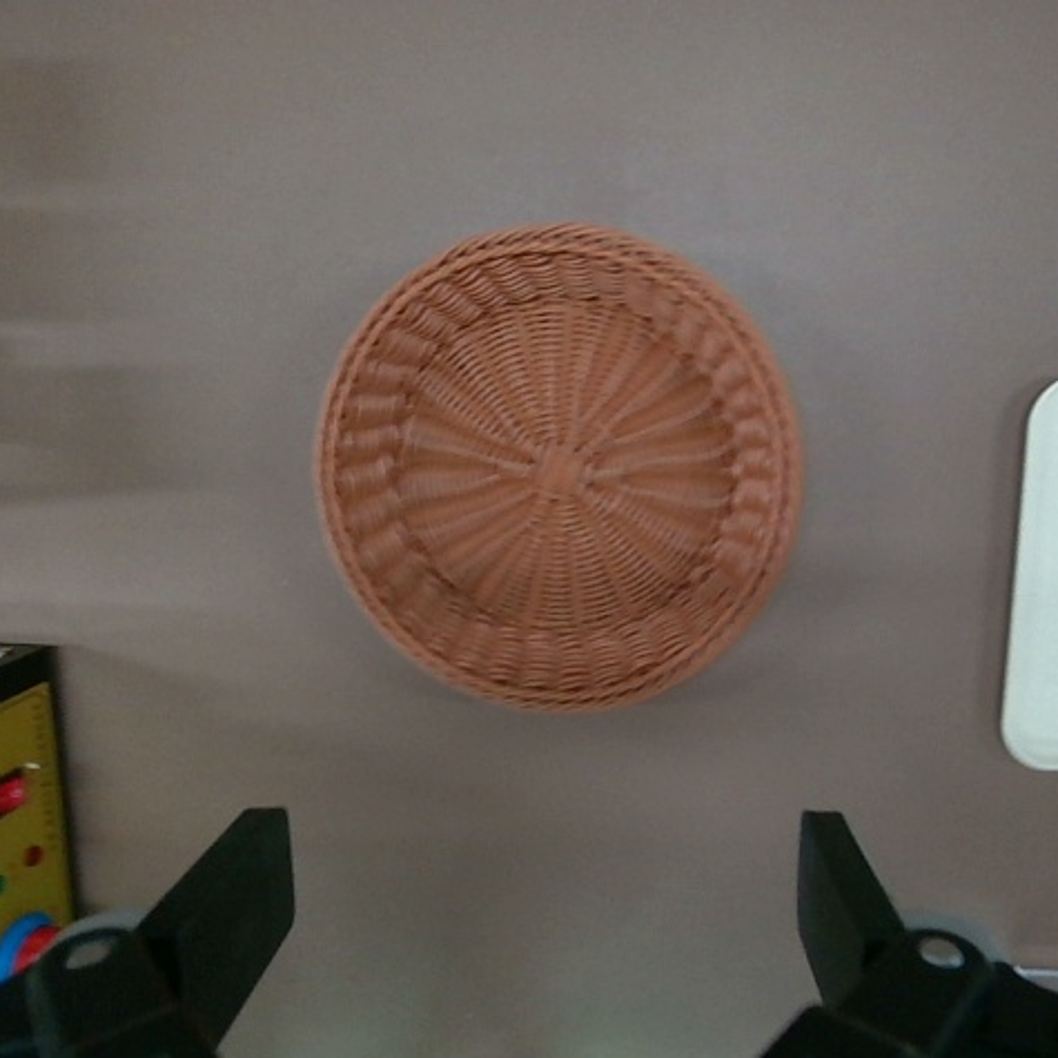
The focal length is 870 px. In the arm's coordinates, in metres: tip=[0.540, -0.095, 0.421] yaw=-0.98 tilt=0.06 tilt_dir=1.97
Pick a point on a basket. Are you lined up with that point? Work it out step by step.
Basket: at (562, 455)
Going straight down, the gripper lands at: (630, 529)
Gap right in the image ≈ -0.043 m
Gap up in the image ≈ 0.048 m
Image right, in the arm's axes = (cos(yaw), sin(yaw)) = (cos(-0.98), sin(-0.98)) = (0.557, -0.830)
Image up, in the arm's axes = (-sin(yaw), cos(yaw)) = (0.830, 0.557)
Move = gap right × image right + gap up × image up = -0.043 × (0.557, -0.830) + 0.048 × (0.830, 0.557) = (0.016, 0.062) m
Target = tip + move = (0.540, -0.095) + (0.016, 0.062) = (0.556, -0.033) m
Distance to move = √(0.016² + 0.062²) = 0.064 m
Lined up (within 0.02 m)? 0.064 ≥ 0.02, so no
